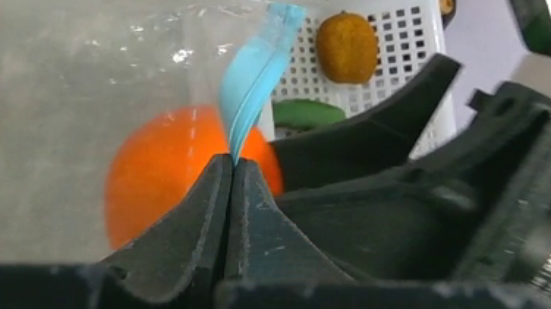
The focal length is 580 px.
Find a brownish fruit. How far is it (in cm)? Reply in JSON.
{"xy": [348, 46], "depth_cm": 51.5}
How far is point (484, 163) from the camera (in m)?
0.163
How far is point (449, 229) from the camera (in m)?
0.170
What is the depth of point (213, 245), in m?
0.089
